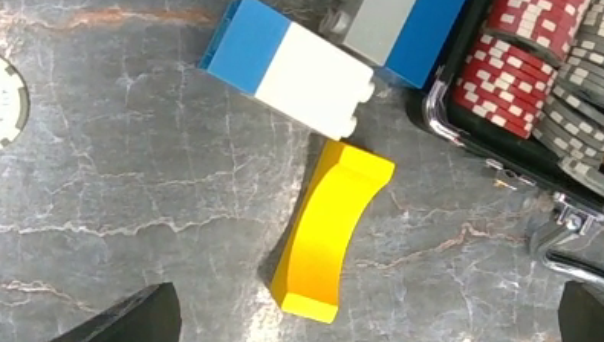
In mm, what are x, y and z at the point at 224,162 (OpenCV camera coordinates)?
(-32, -3, 287)

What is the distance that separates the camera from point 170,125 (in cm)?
27.9

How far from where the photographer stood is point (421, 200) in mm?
314

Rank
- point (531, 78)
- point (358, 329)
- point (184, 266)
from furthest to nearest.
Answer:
point (358, 329) → point (184, 266) → point (531, 78)

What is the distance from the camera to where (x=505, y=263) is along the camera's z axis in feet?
1.090

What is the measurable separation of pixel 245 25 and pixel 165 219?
8.9 cm

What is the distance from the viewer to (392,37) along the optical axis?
26.4 centimetres

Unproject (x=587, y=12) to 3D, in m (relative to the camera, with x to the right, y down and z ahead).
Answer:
(0.127, -0.070, 0.286)

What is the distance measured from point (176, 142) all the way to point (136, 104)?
21 mm

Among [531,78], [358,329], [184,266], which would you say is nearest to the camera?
[531,78]

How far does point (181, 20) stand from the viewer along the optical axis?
27.4 cm

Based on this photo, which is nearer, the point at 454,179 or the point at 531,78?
the point at 531,78

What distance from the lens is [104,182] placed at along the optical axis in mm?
276

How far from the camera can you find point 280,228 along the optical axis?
0.298m

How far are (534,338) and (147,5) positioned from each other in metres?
0.254

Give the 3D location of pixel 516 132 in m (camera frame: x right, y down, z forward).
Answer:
(0.089, -0.016, 0.269)

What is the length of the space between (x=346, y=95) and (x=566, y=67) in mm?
104

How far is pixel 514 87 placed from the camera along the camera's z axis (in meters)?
0.264

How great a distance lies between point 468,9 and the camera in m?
0.272

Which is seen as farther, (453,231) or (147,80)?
(453,231)

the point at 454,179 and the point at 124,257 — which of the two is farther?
the point at 454,179
